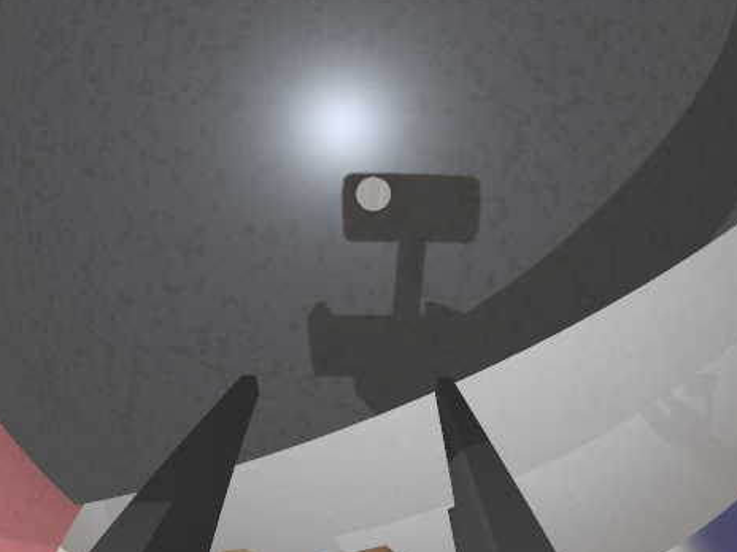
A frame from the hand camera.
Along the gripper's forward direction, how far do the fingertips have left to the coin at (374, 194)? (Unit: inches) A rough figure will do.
5

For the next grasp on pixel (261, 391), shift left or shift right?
left

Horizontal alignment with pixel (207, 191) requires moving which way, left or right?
left

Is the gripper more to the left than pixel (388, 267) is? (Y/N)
Y.

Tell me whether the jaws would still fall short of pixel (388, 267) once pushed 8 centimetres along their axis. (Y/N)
Y.

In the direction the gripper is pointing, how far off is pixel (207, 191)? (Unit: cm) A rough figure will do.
13

